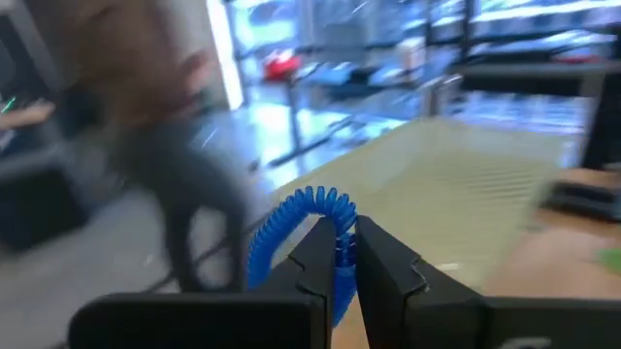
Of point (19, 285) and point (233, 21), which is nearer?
point (19, 285)

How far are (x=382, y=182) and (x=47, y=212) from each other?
246.3 centimetres

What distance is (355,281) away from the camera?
96 mm

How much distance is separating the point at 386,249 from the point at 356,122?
2759mm

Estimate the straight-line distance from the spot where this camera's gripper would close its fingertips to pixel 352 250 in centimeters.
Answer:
1.3

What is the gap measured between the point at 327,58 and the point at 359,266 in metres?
3.067

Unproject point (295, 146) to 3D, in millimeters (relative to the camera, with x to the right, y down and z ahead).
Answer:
(-148, -255, 2618)

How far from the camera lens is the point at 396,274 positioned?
0.066m

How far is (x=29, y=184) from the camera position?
1.923 m

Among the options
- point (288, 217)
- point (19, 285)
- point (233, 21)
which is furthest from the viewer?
point (233, 21)

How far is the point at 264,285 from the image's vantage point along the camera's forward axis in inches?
2.43

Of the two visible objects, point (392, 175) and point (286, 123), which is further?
point (286, 123)

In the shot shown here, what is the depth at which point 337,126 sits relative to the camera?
2785 mm

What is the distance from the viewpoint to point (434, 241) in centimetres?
23.6

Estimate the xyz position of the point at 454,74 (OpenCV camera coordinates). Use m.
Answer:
(0.378, -0.277, 0.834)

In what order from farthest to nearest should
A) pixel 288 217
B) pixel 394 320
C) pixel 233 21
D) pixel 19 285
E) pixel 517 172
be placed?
1. pixel 233 21
2. pixel 19 285
3. pixel 517 172
4. pixel 288 217
5. pixel 394 320

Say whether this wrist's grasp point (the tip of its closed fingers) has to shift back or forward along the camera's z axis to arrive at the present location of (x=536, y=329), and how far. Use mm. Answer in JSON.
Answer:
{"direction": "back", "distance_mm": 74}

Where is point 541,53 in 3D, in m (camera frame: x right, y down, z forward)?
(0.567, -0.307, 0.770)

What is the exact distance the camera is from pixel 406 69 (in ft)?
5.549

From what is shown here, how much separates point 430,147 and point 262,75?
2.861 meters

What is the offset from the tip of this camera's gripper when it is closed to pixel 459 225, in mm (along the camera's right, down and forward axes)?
(107, 19, 142)

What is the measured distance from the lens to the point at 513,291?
35.0cm

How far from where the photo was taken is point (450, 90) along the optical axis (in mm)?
860

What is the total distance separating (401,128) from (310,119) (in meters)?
2.609

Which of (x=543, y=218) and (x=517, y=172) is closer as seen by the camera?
(x=517, y=172)

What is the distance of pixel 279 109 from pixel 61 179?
1.834 m

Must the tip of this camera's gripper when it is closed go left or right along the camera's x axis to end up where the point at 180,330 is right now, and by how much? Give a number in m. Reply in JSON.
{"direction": "left", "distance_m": 0.025}
